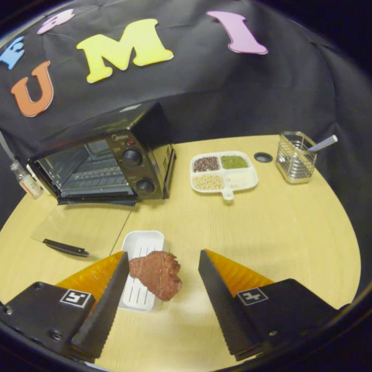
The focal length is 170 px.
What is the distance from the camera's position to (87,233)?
0.338 metres

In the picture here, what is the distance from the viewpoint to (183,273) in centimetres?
24.5

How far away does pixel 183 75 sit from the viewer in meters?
0.494

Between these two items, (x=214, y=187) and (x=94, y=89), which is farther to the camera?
(x=94, y=89)

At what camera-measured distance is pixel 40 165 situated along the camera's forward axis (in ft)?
1.074

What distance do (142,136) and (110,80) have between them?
0.492 metres

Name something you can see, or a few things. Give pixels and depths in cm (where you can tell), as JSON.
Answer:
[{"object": "steak", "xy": [157, 274]}, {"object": "open toaster oven", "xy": [102, 165], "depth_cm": 48.9}, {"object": "white tray", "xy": [144, 243], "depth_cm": 28.0}]

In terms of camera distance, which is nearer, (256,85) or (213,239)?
(213,239)

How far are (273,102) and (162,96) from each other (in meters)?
0.460

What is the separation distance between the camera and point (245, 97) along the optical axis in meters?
0.542

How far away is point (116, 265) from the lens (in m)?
0.106

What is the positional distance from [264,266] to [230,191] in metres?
0.191

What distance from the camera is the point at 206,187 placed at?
14.98 inches

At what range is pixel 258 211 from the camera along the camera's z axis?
0.317 metres

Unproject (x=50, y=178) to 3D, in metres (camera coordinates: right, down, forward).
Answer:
(-0.391, -0.028, 0.365)

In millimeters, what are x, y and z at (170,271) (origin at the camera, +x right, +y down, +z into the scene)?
(-15, 111, 167)

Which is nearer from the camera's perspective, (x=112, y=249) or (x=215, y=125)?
(x=112, y=249)

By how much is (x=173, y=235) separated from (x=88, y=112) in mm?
673
